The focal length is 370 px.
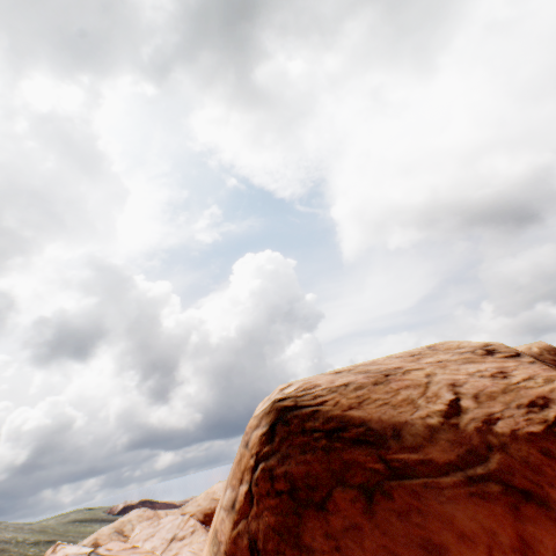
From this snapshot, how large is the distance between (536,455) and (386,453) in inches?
104

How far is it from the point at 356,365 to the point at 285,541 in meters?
6.39

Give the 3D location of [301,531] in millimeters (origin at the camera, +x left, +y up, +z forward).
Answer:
(-414, -4583, 7176)

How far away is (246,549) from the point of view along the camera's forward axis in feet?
25.5

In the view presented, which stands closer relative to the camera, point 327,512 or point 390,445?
point 327,512

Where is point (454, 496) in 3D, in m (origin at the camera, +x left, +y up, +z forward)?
(-2.97, -3.70, 6.72)

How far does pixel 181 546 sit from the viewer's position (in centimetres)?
2114

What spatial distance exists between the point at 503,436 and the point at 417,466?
183 centimetres

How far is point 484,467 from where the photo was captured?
7067 millimetres

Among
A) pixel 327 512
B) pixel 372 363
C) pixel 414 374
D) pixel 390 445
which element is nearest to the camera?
pixel 327 512

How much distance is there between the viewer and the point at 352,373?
1101 cm

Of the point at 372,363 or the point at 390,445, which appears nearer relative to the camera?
the point at 390,445

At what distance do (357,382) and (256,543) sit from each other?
4052 millimetres

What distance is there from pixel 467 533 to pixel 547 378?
16.6ft

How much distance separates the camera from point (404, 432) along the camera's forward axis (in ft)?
25.6

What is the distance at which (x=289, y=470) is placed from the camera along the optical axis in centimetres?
775

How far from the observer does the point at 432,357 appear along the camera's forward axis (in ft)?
41.2

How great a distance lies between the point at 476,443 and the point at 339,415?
2.60 metres

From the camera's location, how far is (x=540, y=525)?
637cm

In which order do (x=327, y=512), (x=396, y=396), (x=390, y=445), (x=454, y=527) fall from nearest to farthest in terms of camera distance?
(x=454, y=527) < (x=327, y=512) < (x=390, y=445) < (x=396, y=396)

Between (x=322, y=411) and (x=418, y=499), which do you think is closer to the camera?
(x=418, y=499)

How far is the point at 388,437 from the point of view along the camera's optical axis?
7.77 m

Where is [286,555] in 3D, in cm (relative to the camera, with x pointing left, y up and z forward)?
(-14, -495, 711)
